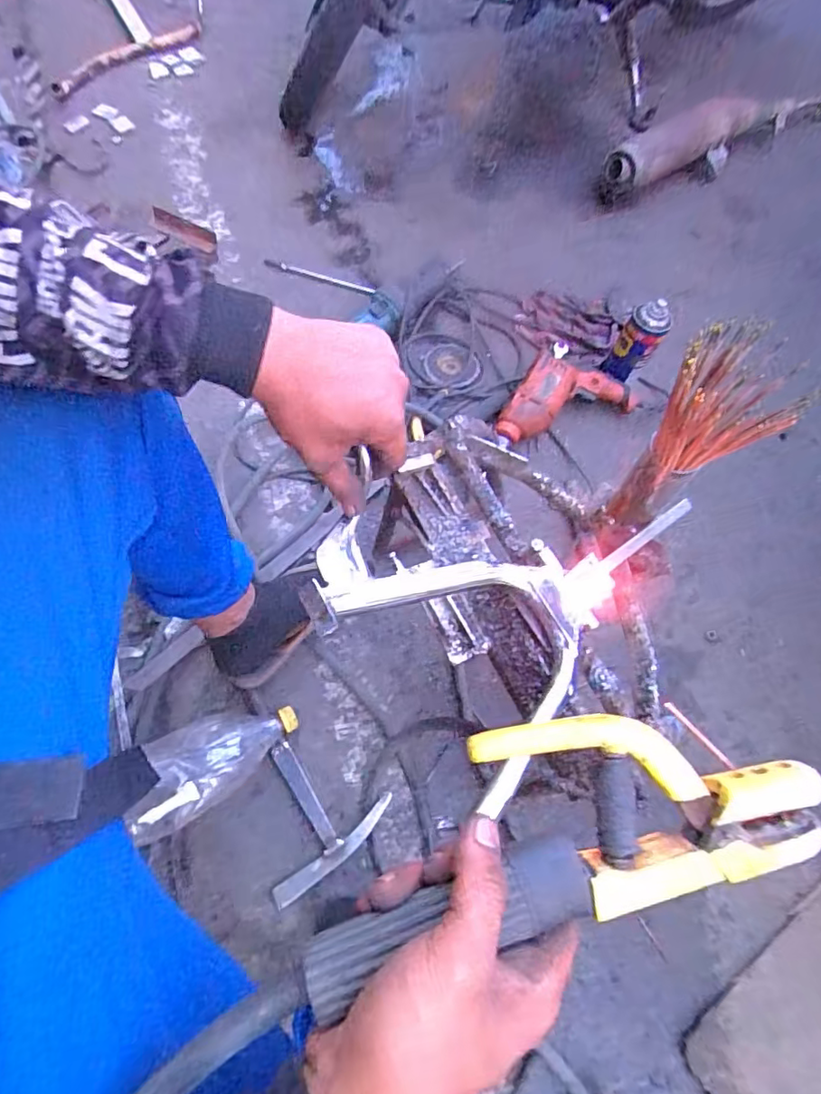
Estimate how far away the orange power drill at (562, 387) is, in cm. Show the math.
Edges: (495, 434), (637, 394)
Real size ≈ 24.5 cm
Size in pixels = √((637 - 495)² + (434 - 394)²) = 148 px
Focal length ≈ 560 px
Depth = focal length · real size / size in pixels = 560 · 24.5 / 148 = 92.7 cm
